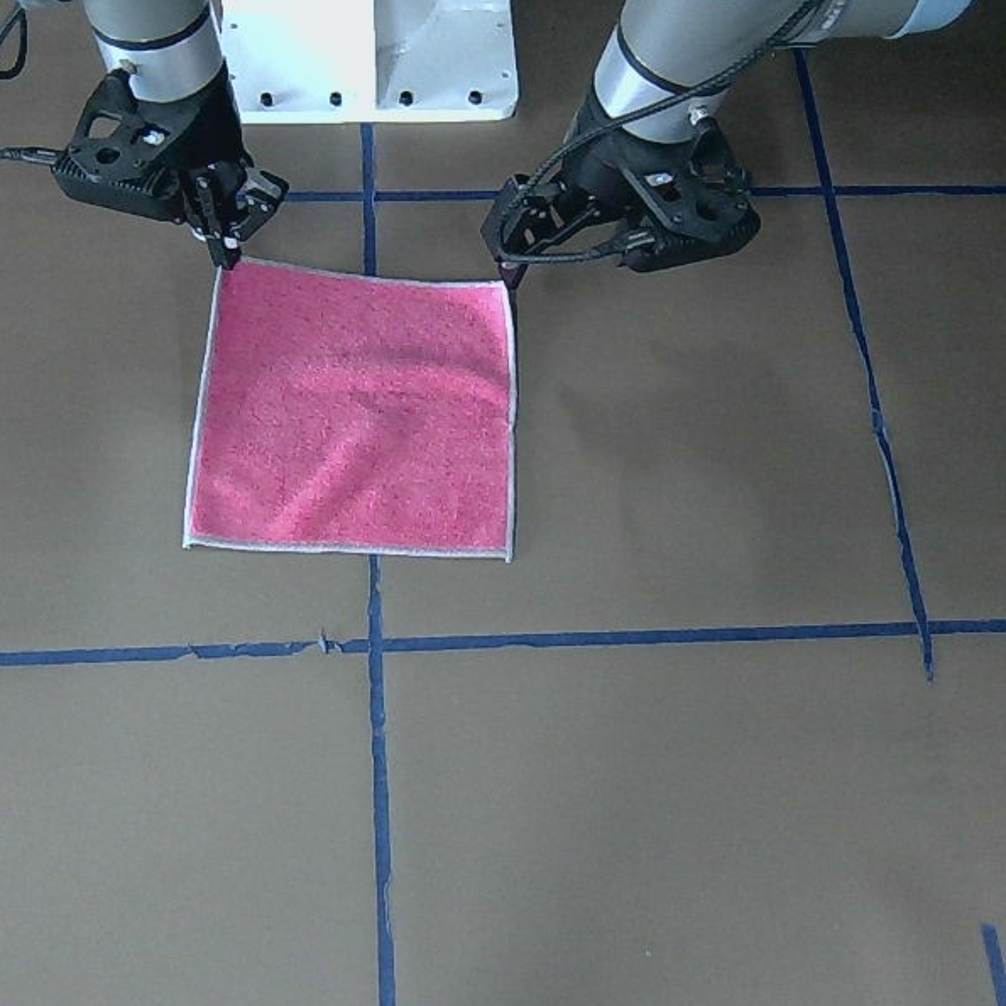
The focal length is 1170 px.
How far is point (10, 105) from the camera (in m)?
1.016
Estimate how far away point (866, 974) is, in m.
0.758
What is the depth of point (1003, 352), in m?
0.962
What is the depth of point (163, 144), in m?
0.743
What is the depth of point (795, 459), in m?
0.915
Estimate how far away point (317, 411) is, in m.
0.912
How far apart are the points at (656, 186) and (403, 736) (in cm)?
40.0
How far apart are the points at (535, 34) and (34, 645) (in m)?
0.694
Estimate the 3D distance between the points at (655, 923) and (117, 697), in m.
0.395
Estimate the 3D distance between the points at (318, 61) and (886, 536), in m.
0.631
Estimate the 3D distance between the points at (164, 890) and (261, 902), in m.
0.063
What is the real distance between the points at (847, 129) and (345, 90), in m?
0.454
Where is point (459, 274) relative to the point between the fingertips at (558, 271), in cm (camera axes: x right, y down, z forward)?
-7.3, -2.0, 11.3
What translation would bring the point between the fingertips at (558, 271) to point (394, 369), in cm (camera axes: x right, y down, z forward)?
-12.4, 6.4, 6.3
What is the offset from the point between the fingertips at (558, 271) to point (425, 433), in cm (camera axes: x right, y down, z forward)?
-9.9, 11.6, 4.4
